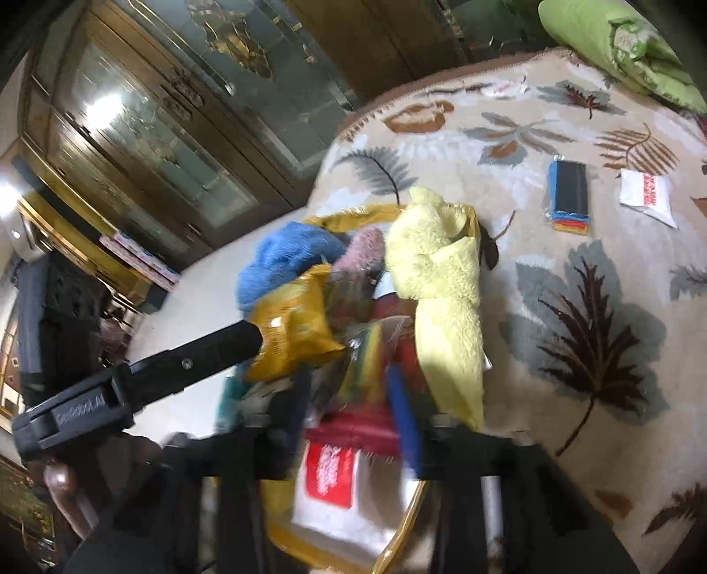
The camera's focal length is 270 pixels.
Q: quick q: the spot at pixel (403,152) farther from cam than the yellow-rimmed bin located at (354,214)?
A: Yep.
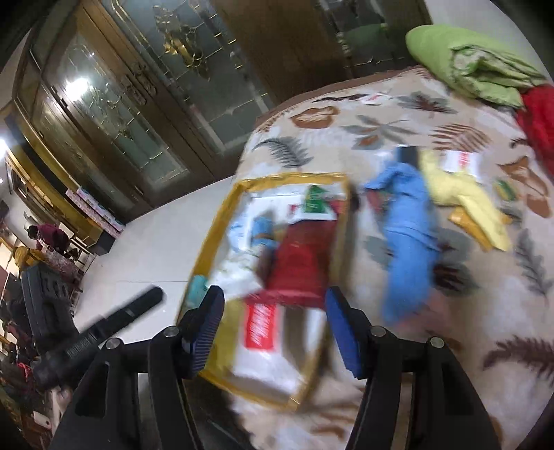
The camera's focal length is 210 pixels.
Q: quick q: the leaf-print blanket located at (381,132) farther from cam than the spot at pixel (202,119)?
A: Nope.
